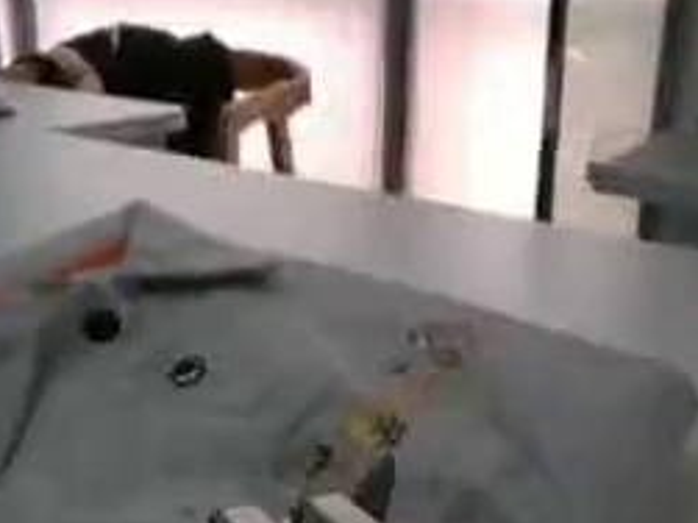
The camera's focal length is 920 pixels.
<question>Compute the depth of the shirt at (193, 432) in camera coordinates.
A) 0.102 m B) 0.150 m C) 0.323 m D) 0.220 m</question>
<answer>C</answer>
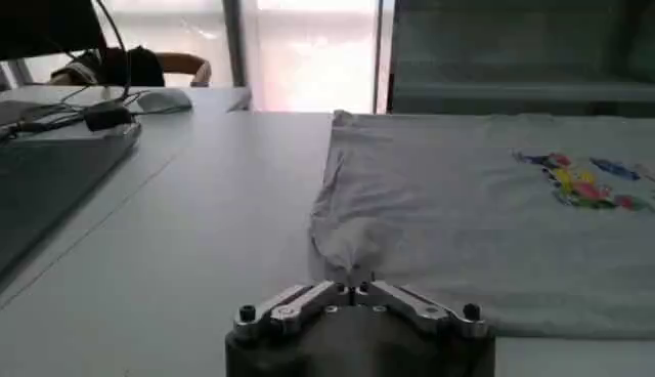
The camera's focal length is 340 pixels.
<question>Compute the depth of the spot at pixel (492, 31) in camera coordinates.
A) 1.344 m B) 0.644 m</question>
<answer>A</answer>
